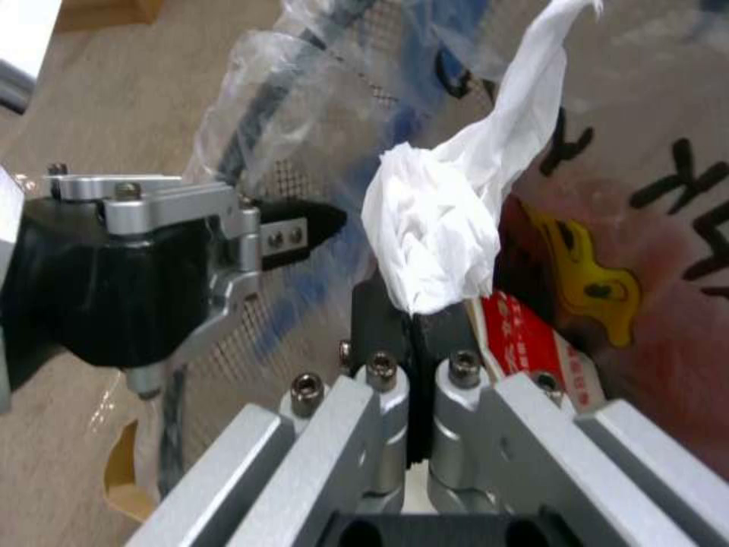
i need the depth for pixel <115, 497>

Estimated at 44.0 cm.

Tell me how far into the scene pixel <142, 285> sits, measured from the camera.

10.5 cm or so.

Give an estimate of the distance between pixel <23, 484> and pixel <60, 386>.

Around 10.9 cm, point to point.

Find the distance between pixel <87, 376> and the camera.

Its depth is about 59.2 cm.

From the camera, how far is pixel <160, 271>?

Roughly 11.0 cm.

